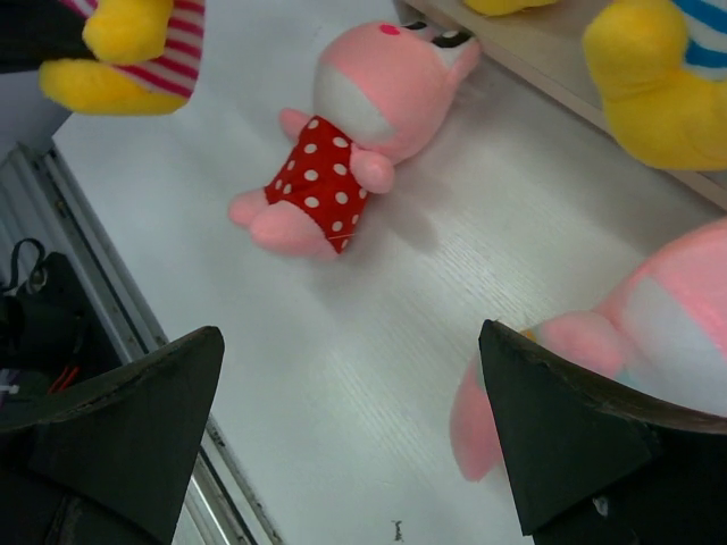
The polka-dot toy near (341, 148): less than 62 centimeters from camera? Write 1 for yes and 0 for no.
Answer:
1
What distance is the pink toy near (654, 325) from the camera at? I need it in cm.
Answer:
around 17.6 centimeters
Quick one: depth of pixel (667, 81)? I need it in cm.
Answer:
around 16.9 centimeters
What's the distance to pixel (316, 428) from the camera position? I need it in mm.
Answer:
around 325 millimeters
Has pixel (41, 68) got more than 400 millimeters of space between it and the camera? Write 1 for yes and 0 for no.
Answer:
0
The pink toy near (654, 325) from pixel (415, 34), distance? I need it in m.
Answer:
around 0.222 meters
